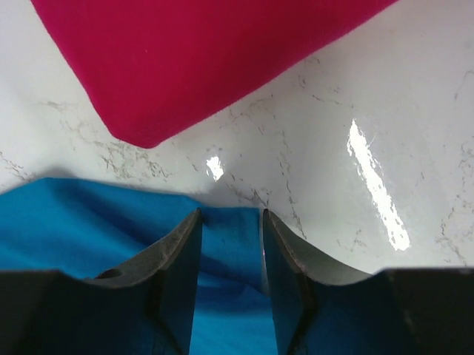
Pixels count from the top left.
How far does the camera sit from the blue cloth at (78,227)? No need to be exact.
Roughly 18 centimetres from the viewpoint.
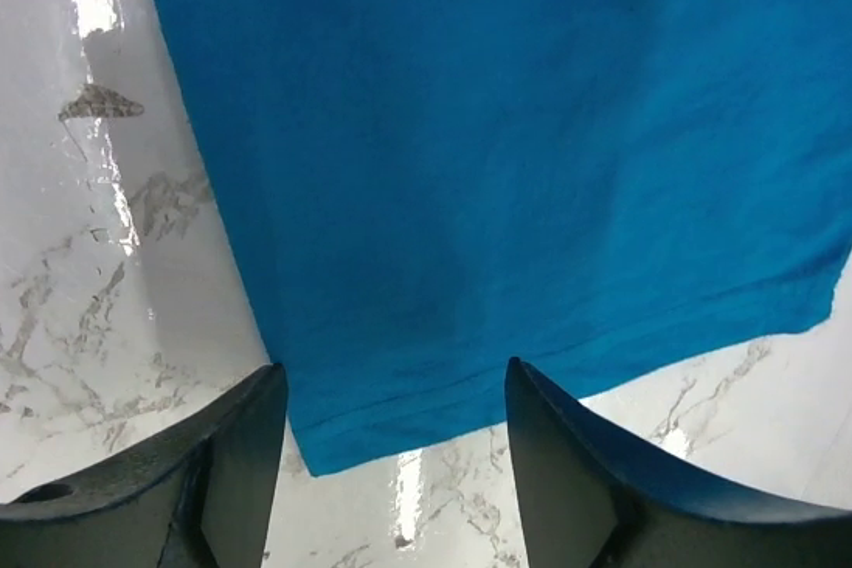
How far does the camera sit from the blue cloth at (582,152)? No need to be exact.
Roughly 14 centimetres from the viewpoint.
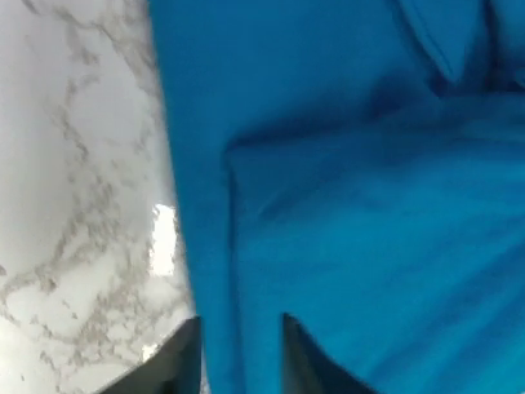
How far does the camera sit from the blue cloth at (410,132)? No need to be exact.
Roughly 17 centimetres from the viewpoint.
